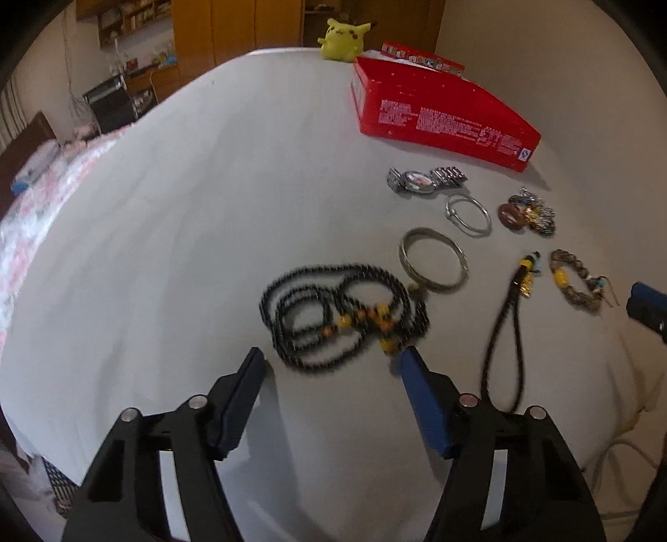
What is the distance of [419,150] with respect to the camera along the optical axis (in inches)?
9.67

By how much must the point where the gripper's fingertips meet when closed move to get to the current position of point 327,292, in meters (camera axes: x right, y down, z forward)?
(-0.004, -0.030, 0.010)

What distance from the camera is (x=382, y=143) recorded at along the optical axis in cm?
24.5

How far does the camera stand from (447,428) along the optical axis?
0.209 feet

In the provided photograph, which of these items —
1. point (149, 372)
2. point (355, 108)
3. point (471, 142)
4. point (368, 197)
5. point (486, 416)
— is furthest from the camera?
point (355, 108)

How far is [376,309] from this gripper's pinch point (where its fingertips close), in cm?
3.1

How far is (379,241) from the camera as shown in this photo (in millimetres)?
166

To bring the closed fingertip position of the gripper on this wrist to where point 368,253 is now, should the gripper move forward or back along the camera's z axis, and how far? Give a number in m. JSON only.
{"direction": "forward", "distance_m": 0.029}

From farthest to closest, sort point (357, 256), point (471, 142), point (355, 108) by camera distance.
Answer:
point (355, 108) > point (471, 142) > point (357, 256)

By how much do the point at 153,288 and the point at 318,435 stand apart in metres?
0.131

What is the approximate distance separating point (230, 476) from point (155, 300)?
11.0cm

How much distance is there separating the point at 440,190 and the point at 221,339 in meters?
0.209

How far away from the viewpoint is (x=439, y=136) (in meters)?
0.246

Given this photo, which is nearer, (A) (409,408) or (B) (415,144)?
(A) (409,408)

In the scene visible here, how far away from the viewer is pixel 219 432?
2.47 inches

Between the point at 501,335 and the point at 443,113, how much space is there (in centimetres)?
23.7

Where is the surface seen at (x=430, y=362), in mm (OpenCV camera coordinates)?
(51, 42, 125)

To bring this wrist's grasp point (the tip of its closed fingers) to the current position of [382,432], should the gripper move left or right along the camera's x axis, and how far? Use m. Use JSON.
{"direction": "right", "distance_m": 0.023}

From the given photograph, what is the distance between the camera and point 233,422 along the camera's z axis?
7.2cm

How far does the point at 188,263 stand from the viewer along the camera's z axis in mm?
146

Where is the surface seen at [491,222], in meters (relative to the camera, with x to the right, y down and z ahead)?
(0.139, -0.055, 0.193)

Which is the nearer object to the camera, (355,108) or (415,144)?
(415,144)

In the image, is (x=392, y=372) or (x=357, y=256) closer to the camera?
(x=392, y=372)

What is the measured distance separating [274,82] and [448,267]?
47.1 centimetres

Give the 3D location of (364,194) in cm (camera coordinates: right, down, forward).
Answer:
(2.3, -7.0, 19.1)

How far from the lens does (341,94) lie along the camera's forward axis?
33.9 centimetres

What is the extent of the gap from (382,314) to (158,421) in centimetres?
11.3
